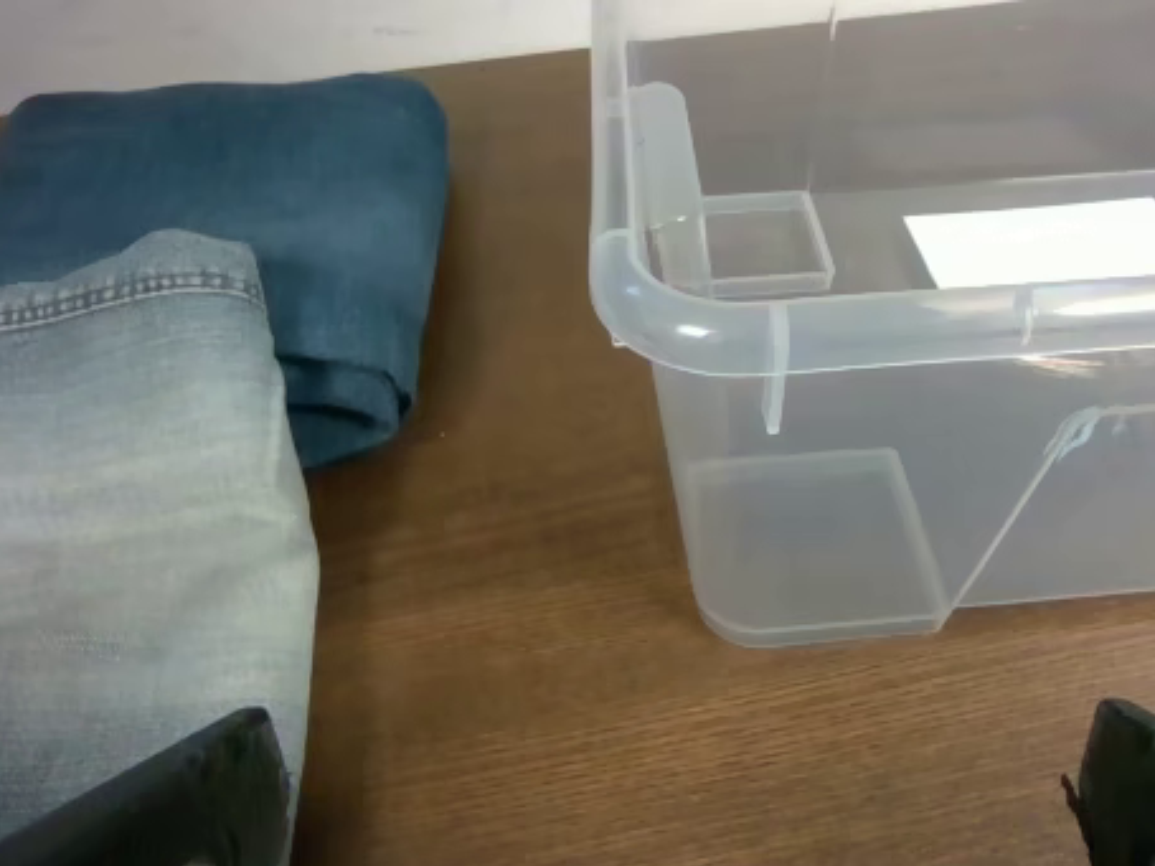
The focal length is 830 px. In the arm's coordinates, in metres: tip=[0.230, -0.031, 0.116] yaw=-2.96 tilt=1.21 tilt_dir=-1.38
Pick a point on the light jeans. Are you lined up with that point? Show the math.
Light jeans: pixel (54, 559)
Where the gripper would land, going straight down: below the image
Gap right in the image ≈ -0.180 m
Gap up in the image ≈ 0.094 m
Image right, in the arm's axes = (cos(yaw), sin(yaw)) = (cos(-2.96), sin(-2.96)) = (-0.984, -0.181)
Image up, in the arm's axes = (-sin(yaw), cos(yaw)) = (0.181, -0.984)
Move = gap right * image right + gap up * image up = -0.180 * (-0.984, -0.181) + 0.094 * (0.181, -0.984) = (0.194, -0.060) m
New position = tip + move = (0.230, -0.031) + (0.194, -0.060) = (0.424, -0.091) m
Distance to move = sqrt(0.194^2 + (-0.060)^2) = 0.203 m
Lined up (within 0.02 m)? 0.203 >= 0.02, so no
